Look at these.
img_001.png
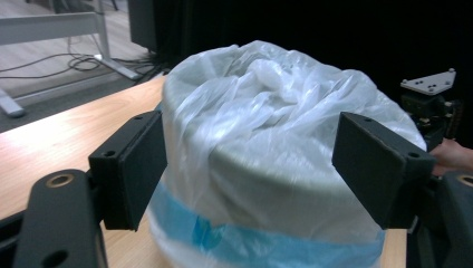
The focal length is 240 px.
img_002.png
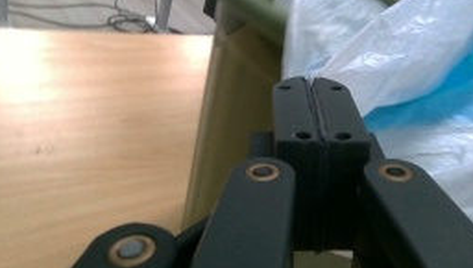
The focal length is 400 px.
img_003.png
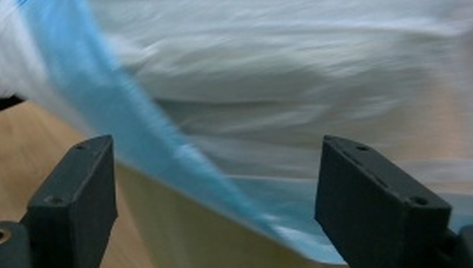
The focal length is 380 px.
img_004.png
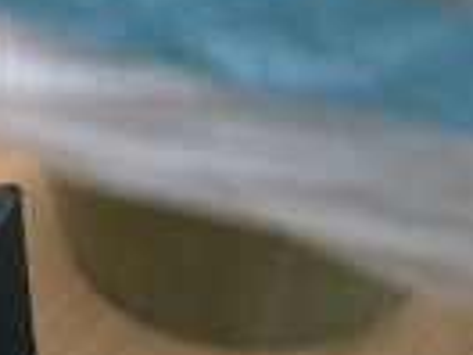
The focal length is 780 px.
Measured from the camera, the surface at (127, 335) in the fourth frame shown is 28 centimetres away.
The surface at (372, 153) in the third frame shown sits 10 centimetres from the camera.
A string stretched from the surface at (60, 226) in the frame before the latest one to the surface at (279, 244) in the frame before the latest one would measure 14 centimetres.
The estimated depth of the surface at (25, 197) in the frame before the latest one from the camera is 35 centimetres.
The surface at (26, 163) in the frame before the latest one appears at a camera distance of 39 centimetres.
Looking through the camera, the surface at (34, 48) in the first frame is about 192 centimetres away.
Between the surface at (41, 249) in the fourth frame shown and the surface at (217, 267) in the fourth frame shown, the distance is 10 centimetres.
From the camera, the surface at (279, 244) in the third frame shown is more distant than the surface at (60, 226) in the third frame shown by 13 centimetres.
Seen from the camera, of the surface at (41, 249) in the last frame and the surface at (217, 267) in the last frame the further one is the surface at (41, 249) in the last frame.
